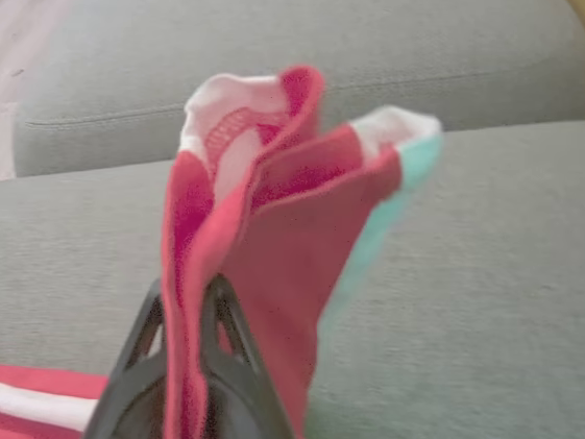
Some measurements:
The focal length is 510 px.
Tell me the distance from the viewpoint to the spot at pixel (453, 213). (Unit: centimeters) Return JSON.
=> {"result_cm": 28.8}
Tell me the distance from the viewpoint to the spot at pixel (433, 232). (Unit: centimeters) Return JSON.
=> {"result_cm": 27.7}
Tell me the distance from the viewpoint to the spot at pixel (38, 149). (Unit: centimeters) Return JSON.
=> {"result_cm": 48.0}
